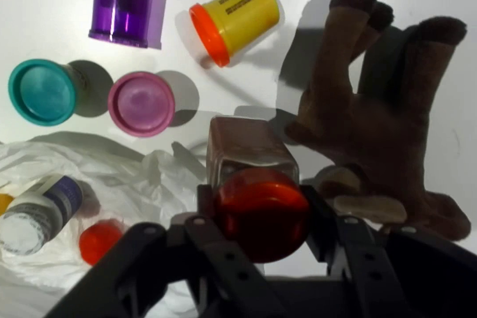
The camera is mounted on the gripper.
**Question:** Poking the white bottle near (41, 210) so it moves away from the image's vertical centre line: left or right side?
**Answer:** Right

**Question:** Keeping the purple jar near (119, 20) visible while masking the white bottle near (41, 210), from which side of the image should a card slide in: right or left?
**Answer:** Left

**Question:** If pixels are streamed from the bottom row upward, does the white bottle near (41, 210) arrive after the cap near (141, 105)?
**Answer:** No

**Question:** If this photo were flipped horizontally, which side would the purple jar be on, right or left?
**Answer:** Right

